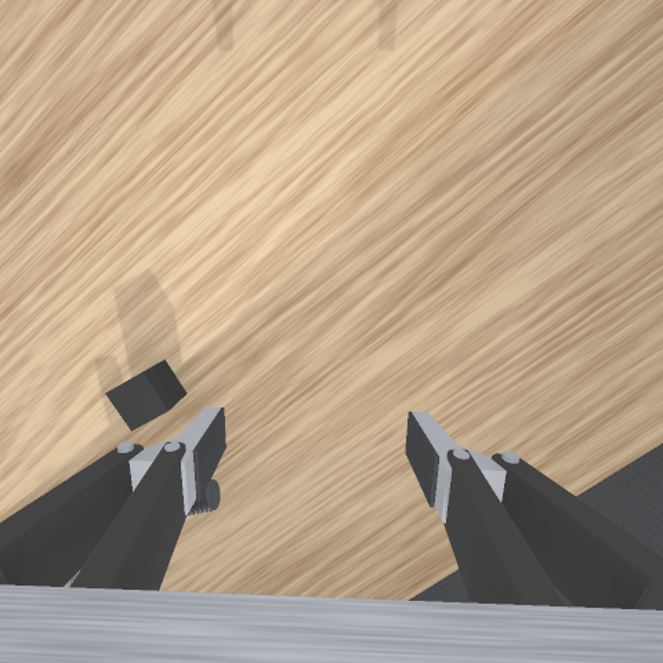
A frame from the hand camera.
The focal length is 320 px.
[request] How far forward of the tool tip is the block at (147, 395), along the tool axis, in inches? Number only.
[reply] 2.3
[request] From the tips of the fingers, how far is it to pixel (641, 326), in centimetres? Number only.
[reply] 23.4
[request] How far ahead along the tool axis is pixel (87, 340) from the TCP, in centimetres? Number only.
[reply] 8.9
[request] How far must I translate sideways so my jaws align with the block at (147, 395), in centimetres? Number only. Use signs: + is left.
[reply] +10.5
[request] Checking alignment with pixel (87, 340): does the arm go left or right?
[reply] left
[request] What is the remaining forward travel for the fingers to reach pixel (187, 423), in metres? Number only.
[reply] 0.087
